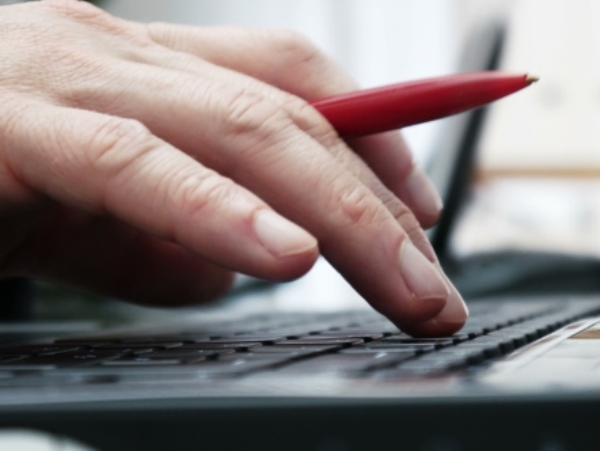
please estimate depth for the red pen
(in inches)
13.7
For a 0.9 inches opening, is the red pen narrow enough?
yes
